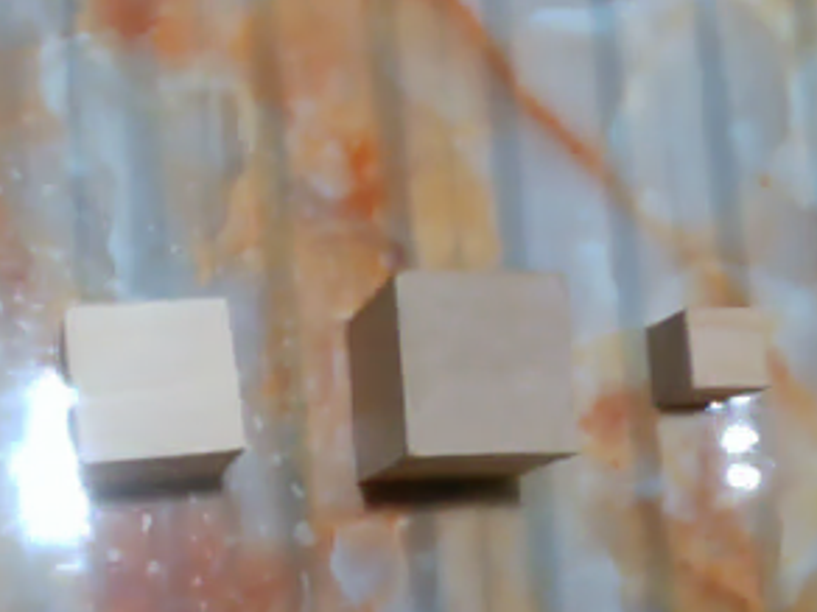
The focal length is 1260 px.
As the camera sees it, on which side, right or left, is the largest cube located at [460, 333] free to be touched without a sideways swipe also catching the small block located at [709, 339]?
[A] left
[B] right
[A]
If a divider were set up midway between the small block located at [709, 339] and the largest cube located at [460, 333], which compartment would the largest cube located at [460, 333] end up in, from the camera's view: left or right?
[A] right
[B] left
[B]
